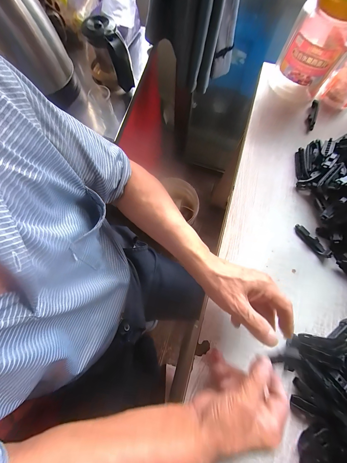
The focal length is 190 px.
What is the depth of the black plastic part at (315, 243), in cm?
34.7
